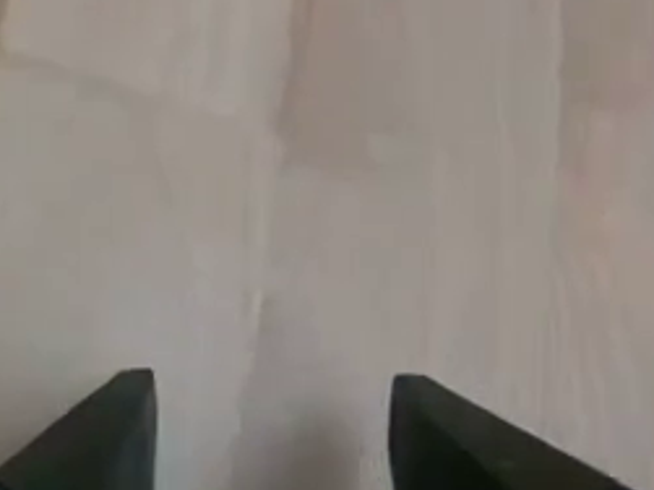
Hey, which is nearer the camera, pixel (115, 241) or pixel (553, 209)?
1: pixel (553, 209)
2: pixel (115, 241)

2

From where this photo was taken, how far away is pixel (493, 288)?
1: 7.3 centimetres
2: 13.9 centimetres
3: 3.9 centimetres

2

Quick one: depth of pixel (222, 6)?
1: 13.6 centimetres
2: 6.4 centimetres

1

depth from camera for pixel (577, 264)
1: 29.0 centimetres
2: 14.6 centimetres
3: 7.3 centimetres
4: 57.8 centimetres

2

In this image, is pixel (431, 194) over 30 centimetres away from the camera?
1: Yes
2: No

2

Estimate depth: pixel (558, 384).
1: 13.8 centimetres
2: 24.1 centimetres
3: 7.9 centimetres

1

Give the 3D distance separating pixel (115, 241) and pixel (431, 194).
1: 5.2 centimetres
2: 3.4 centimetres
3: 8.0 centimetres

1

